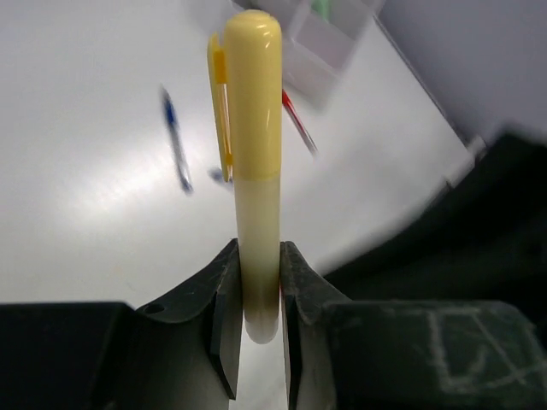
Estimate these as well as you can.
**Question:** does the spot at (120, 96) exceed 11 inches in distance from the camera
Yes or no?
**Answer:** Yes

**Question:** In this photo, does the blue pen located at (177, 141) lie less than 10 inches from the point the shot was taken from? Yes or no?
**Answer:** No

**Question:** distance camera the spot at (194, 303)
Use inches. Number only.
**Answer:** 3.1

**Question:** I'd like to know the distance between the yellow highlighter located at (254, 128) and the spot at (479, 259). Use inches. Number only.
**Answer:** 4.0

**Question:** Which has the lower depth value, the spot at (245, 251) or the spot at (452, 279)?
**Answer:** spot at (245, 251)

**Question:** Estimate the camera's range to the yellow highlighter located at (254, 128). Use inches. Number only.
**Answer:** 3.3

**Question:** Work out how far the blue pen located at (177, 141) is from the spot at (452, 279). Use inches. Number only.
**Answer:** 14.0

